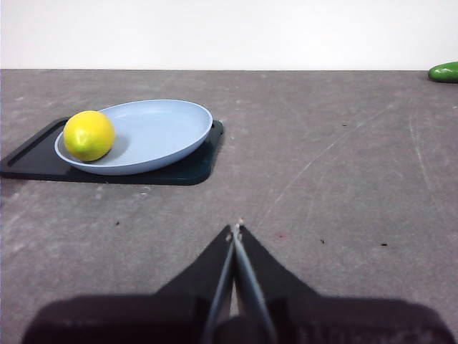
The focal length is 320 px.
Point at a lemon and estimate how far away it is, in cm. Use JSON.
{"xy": [88, 130], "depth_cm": 37.2}
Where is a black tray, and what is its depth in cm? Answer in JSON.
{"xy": [36, 160], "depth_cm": 41.1}
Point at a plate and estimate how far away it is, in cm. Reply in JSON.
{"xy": [158, 132], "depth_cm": 45.7}
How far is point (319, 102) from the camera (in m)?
0.57
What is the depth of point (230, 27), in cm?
70.2
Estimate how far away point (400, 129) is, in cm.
47.5
